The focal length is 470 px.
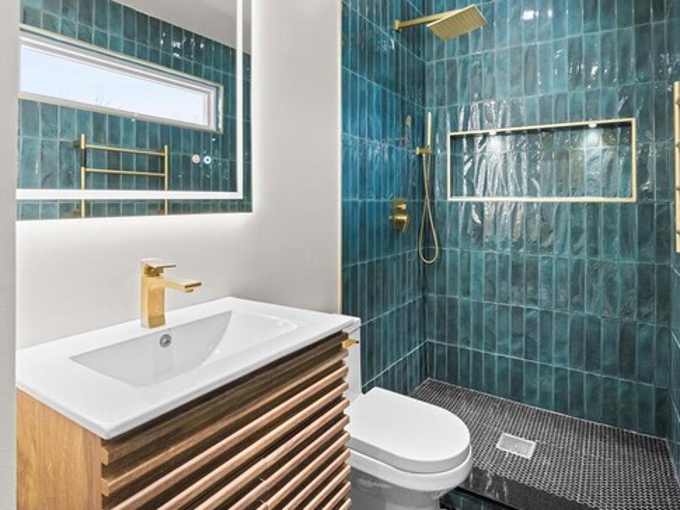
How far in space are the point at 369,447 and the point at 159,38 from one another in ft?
4.75

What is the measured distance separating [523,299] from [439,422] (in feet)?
4.15

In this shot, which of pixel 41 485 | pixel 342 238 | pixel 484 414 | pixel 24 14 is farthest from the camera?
pixel 484 414

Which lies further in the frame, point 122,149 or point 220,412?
point 122,149

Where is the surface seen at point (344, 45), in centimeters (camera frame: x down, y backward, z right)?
(-96, -216, 2)

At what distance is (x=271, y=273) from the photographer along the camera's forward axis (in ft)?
5.86

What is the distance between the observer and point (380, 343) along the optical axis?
251cm

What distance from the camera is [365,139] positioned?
233 centimetres

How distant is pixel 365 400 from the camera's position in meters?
1.92

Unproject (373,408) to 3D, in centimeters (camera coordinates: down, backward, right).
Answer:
(62, -184, 14)

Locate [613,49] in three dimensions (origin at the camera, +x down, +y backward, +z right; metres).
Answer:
(-1.08, -2.39, 1.44)

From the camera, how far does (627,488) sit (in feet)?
6.33

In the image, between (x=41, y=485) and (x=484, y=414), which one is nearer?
(x=41, y=485)

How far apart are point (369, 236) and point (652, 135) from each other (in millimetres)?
1539

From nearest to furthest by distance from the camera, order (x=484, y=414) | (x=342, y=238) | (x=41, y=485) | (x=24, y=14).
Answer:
(x=41, y=485)
(x=24, y=14)
(x=342, y=238)
(x=484, y=414)

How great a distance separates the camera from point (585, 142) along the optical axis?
2496 millimetres

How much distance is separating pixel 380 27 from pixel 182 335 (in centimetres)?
196

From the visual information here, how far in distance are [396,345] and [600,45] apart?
1967 mm

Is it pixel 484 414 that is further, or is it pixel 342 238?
pixel 484 414

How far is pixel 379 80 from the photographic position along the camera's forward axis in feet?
8.08

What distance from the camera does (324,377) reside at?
3.98ft

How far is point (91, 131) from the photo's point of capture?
1.26 m

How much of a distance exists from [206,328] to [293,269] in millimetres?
575
